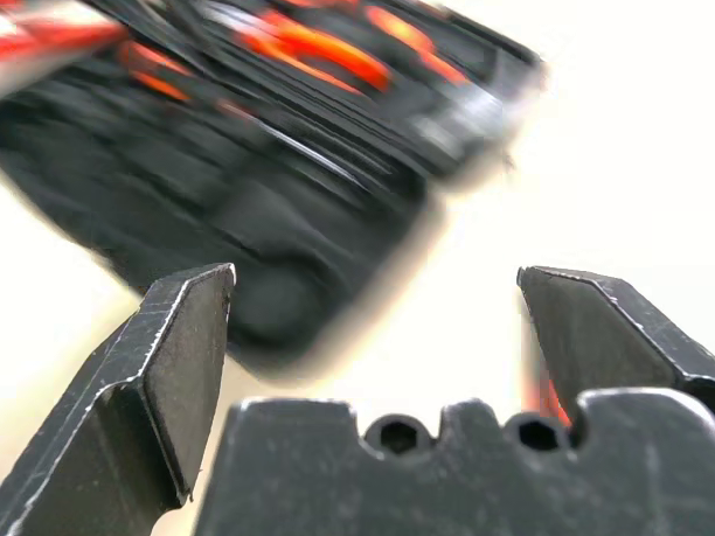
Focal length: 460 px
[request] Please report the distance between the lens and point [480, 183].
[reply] 27.4 centimetres
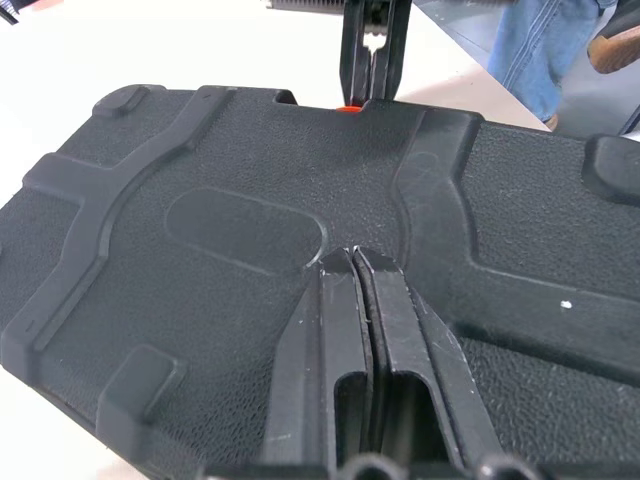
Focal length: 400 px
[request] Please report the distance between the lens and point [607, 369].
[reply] 8.4 centimetres
